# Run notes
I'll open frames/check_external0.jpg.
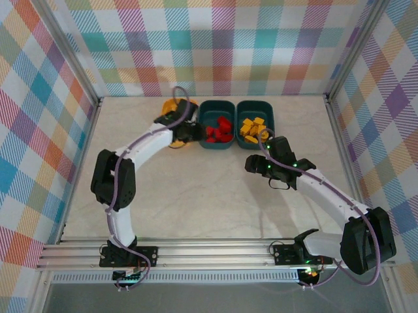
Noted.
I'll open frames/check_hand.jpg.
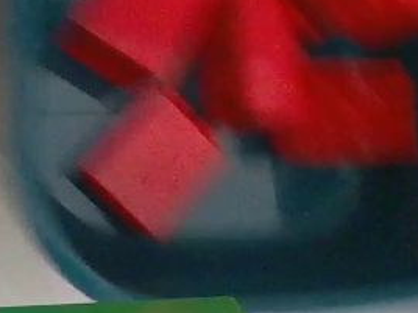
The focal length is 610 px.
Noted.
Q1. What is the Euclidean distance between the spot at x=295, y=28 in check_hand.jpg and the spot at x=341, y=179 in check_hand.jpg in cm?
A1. 6.8

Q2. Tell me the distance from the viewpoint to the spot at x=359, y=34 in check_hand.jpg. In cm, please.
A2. 21.6

